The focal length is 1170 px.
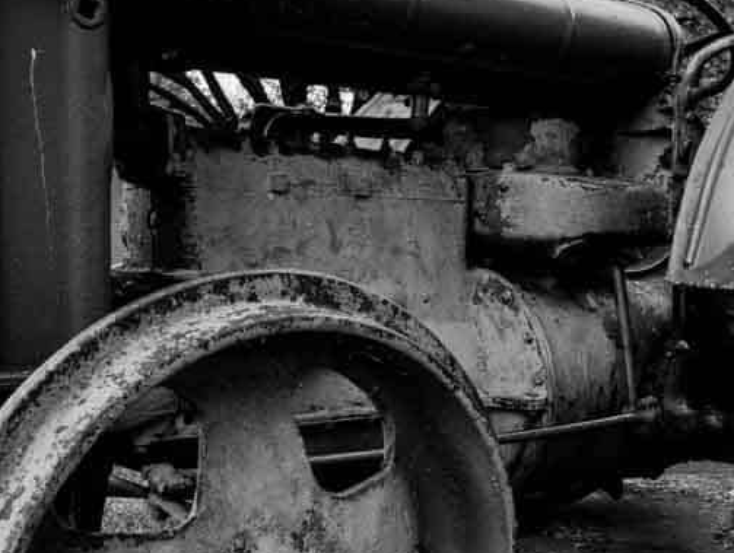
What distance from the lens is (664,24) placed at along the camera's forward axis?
2.92 m

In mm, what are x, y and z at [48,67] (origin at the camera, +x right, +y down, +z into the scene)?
(-488, -320, 1900)

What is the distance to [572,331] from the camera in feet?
8.91

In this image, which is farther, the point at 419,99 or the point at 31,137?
the point at 419,99

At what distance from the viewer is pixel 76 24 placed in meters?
1.90

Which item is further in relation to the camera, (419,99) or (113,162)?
(419,99)

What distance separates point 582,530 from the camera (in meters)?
4.00

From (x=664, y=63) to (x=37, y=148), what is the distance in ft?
5.44

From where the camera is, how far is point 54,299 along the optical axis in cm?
191

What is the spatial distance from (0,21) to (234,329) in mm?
670

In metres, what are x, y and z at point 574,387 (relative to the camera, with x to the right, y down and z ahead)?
(0.49, 0.26, 2.68)

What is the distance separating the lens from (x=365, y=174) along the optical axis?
8.39 ft

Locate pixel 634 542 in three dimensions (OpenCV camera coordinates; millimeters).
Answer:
(911, 906, 3856)

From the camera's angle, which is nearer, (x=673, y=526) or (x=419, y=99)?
(x=419, y=99)

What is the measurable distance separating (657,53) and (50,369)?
6.28ft

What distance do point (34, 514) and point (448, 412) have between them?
0.66m

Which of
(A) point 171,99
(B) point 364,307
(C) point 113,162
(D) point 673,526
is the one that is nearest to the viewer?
(B) point 364,307

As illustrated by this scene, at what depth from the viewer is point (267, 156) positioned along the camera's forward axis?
2422mm

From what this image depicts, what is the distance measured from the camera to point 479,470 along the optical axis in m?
1.82

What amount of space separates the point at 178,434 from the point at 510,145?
3.66ft

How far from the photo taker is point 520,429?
259 centimetres

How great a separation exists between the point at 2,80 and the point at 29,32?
0.28 ft

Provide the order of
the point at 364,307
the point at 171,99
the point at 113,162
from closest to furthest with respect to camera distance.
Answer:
the point at 364,307, the point at 113,162, the point at 171,99
